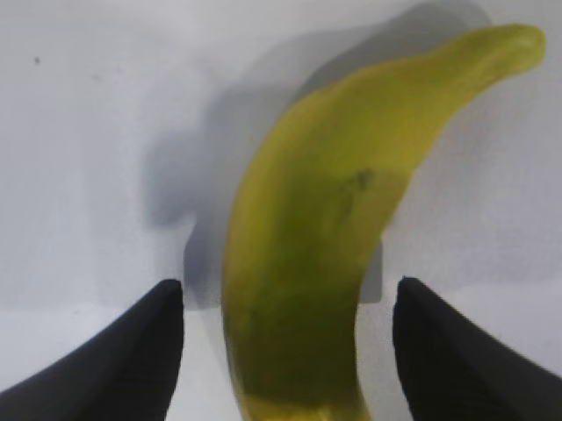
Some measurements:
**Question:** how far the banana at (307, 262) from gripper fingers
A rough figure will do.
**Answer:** 4 cm

